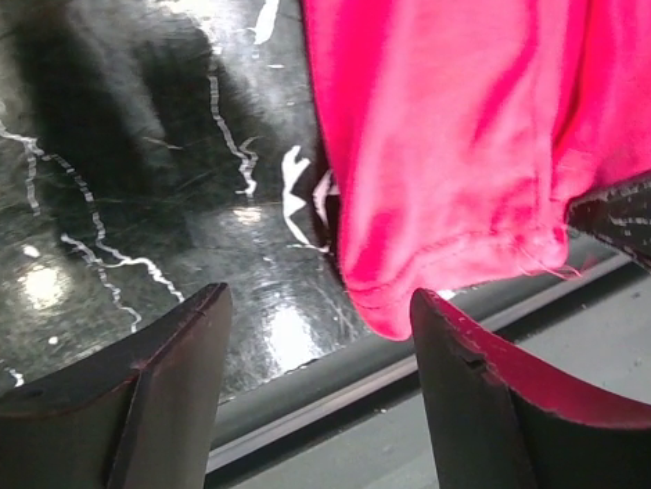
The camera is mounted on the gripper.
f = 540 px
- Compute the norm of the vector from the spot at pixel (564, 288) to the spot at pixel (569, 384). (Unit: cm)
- 19 cm
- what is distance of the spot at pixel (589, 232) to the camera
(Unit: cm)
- 21 cm
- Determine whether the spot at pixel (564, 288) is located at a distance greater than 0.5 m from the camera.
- No
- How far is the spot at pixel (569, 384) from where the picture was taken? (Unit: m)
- 0.08 m
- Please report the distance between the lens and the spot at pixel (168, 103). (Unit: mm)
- 143 mm
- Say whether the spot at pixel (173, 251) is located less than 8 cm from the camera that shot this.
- No
